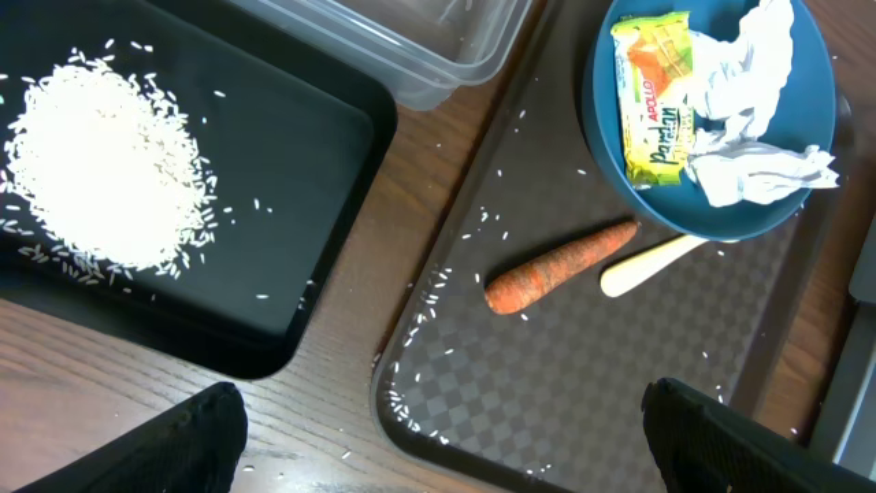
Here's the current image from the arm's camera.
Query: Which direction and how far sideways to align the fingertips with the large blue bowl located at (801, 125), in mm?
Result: Close to 274 mm to the right.
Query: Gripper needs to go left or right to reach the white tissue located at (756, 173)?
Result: My answer: right.
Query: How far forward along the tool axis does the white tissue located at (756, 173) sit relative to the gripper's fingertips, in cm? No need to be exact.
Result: 24 cm ahead.
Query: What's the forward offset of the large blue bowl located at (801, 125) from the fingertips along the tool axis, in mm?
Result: Roughly 271 mm.
